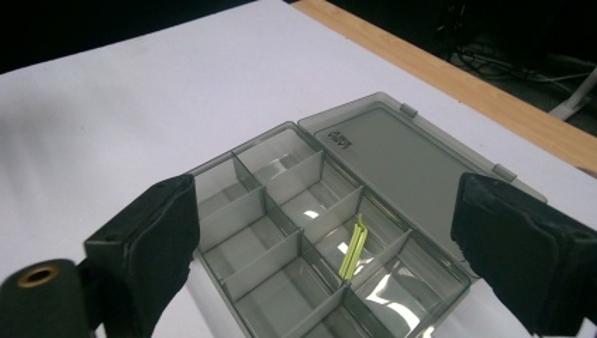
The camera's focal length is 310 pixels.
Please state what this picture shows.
The picture shows an open, translucent grey compartment box holding a slender yellow-green item, viewed between the dark fingers of a gripper.

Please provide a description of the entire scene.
An open grey plastic box with several compartments and a hinged lid rests on a white surface, and a slender yellow-green object stands in one of its compartments. Two dark gripper fingers extend into view from the left and right sides. A wood-coloured strip runs beyond the white surface, and the background is dark with some cables visible at the upper right.

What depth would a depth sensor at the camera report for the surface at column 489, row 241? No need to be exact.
8 centimeters

